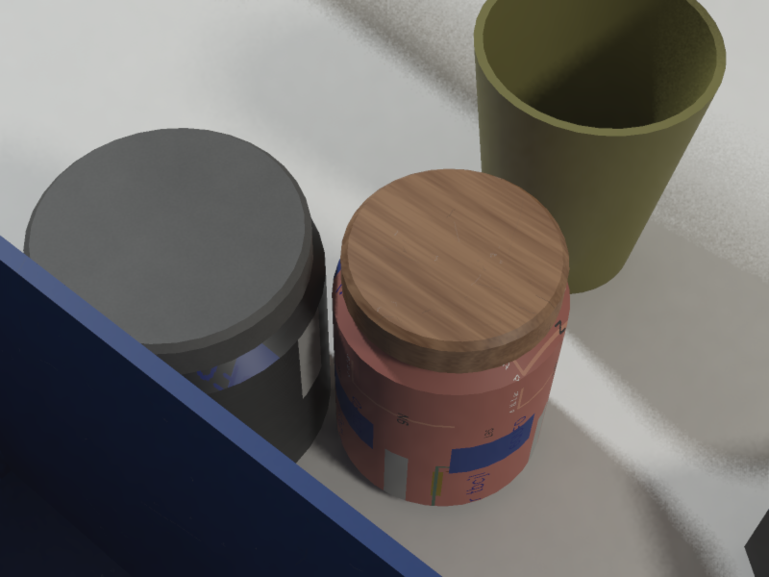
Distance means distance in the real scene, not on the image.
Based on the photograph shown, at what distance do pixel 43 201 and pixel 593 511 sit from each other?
0.202 m

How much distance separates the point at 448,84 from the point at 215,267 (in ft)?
0.680

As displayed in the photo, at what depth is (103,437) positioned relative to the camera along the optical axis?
28.0 centimetres

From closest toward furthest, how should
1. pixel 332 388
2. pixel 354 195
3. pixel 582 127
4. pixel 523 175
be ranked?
1. pixel 582 127
2. pixel 523 175
3. pixel 332 388
4. pixel 354 195

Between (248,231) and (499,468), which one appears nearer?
(248,231)

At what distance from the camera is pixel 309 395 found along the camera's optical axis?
37.6 cm

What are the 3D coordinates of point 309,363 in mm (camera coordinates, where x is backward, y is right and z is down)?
(-362, -23, 23)

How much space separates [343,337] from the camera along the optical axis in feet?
1.121

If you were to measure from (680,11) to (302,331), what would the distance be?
6.68 inches

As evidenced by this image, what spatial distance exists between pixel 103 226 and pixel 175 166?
0.096ft

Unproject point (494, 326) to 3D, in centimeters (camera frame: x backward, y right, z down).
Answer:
(-32.0, 3.0, 1.0)

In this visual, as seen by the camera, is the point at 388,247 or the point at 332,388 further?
the point at 332,388

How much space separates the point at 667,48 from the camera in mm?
409

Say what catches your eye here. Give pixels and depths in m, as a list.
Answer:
- cup (594,87): 0.438 m

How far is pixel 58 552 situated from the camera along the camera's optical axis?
1.249ft

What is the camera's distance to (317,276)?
0.354 meters

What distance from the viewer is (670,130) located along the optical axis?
1.189ft

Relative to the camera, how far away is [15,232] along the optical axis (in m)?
0.459
